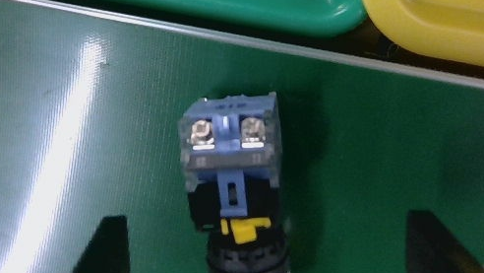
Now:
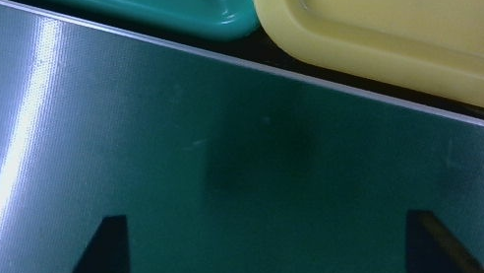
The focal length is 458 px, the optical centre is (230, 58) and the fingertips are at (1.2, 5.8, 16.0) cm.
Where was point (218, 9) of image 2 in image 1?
[321, 2]
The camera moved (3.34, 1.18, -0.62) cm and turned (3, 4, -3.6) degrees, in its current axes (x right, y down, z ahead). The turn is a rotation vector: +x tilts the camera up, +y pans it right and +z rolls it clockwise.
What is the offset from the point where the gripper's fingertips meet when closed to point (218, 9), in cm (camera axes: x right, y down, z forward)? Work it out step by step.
In image 1: (321, 2)
Lens distortion: small
Without the rotation = (321, 2) rotated by (-3, -4, 3.6) degrees = (290, 31)
Disparity in x = 290 - 218 = 72 px
Pixels from centre = 290 - 230 = 60 px
Depth = (focal length * move right - pixels from centre * move ahead) / disparity = (458 * 3.34 - 60 * (-0.62)) / 72 = (1529.72 - (-37.2)) / 72 = 1566.92 / 72 = 21.8 cm
Right of the camera = (x - centre x) * depth / focal length = (218 - 230) * 21.8 / 458 = -0.6 cm
Down from the camera = (y - centre y) * depth / focal length = (9 - 58) * 21.8 / 458 = -2.3 cm
Offset = (right, down, depth) - fingertips = (-0.6, -2.3, 21.8) - (1.2, 5.8, 16.0) = (-1.8, -8.1, 5.8) cm
Between the fingers? no
